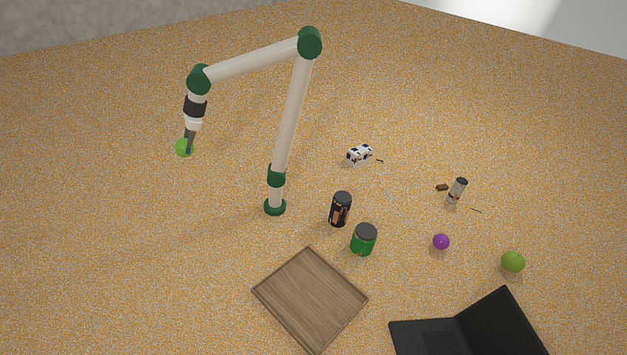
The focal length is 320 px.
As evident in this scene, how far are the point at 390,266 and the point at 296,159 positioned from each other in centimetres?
72.3

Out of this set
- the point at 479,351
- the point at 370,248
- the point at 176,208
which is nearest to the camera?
the point at 479,351

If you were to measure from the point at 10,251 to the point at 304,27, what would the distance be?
122.6 cm

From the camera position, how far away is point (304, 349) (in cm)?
95.8

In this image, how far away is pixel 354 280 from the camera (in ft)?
3.80

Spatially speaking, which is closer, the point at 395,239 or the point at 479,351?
the point at 479,351

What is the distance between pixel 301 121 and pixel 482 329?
1.39 meters

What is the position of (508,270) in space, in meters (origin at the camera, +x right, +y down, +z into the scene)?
(0.762, 0.363, 1.252)

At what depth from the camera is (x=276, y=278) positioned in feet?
3.69

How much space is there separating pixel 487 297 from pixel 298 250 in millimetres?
651

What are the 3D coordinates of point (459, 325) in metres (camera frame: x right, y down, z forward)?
(0.480, 0.488, 1.054)

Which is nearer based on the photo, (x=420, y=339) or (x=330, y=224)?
(x=420, y=339)

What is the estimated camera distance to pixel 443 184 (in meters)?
1.61

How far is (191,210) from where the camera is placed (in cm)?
131.7

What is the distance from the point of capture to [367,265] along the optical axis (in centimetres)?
121.2

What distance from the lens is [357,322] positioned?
104.1 centimetres

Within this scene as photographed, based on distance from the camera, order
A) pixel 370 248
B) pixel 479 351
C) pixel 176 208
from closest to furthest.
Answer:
pixel 479 351 < pixel 370 248 < pixel 176 208

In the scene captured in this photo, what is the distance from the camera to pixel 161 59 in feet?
7.80

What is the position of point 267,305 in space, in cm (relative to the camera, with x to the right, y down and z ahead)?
(-14.9, 41.0, 103.0)

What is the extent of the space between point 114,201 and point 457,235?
144.4cm

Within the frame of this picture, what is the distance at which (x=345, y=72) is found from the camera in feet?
8.55

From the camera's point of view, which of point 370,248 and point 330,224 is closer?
point 370,248

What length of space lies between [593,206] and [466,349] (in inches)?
48.03
